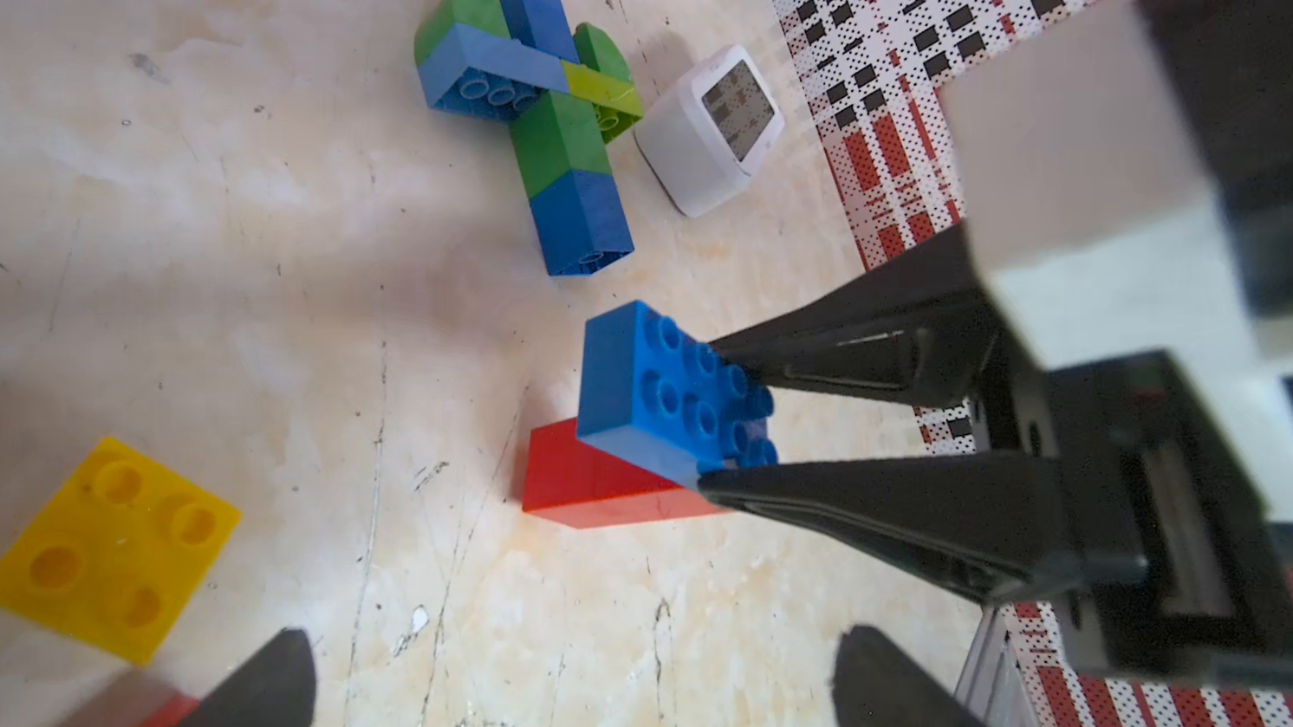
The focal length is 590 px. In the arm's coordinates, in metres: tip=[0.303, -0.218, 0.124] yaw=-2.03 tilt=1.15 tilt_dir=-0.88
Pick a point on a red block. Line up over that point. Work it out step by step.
Red block: at (585, 490)
Going straight down, the gripper lands at: (308, 672)
Offset right in the image ≈ 0.069 m
Offset up in the image ≈ 0.053 m
Image right, in the arm's axes = (cos(yaw), sin(yaw)) = (cos(-2.03), sin(-2.03)) = (-0.443, -0.896)
Image up, in the arm's axes = (-sin(yaw), cos(yaw)) = (0.896, -0.443)
Move = offset right × image right + offset up × image up = 0.069 × (-0.443, -0.896) + 0.053 × (0.896, -0.443) = (0.017, -0.085) m
Goal = tip + move = (0.303, -0.218) + (0.017, -0.085) = (0.320, -0.303) m
Distance to move = √(0.017² + (-0.085)²) = 0.087 m
Lined up to begin with (within 0.02 m)? 0.087 ≥ 0.02, so no
